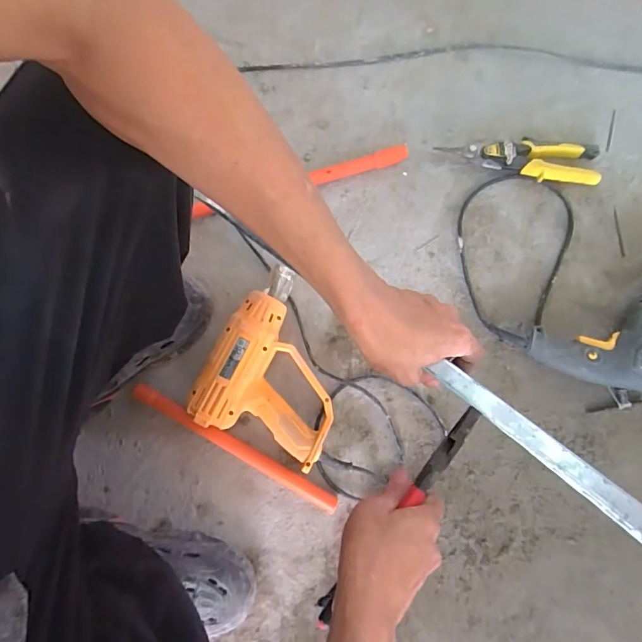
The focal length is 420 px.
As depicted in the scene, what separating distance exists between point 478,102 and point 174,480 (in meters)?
0.76

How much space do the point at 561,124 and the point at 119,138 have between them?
28.14 inches

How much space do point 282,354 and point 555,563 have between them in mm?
468

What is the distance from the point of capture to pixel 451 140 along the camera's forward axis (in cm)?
68.7

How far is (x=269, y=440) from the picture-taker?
605 millimetres

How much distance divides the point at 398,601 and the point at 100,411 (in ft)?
1.63

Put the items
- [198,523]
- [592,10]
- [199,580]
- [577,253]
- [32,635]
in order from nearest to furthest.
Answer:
[32,635]
[199,580]
[198,523]
[577,253]
[592,10]

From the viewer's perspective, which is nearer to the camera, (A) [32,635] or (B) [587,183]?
(A) [32,635]

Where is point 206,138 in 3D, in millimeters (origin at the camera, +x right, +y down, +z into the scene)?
(-64, -102, 235)

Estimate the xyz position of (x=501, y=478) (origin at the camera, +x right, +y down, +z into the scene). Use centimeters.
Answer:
(25.2, 21.9, 58.7)

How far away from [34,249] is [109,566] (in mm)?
357

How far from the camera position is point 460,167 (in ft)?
2.19

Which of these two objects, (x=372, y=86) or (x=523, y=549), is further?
(x=372, y=86)

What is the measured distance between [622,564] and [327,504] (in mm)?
405

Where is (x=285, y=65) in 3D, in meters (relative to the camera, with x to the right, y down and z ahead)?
(-0.060, -0.434, 0.716)

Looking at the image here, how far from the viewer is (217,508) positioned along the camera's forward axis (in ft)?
1.90

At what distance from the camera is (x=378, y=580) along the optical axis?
27.7cm

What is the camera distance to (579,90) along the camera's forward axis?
2.347 feet

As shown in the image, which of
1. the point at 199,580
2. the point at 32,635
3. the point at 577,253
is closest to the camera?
the point at 32,635

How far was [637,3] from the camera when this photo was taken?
2.393 feet

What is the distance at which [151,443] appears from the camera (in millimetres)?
599

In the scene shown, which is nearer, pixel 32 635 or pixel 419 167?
pixel 32 635

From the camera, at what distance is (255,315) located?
0.56 metres
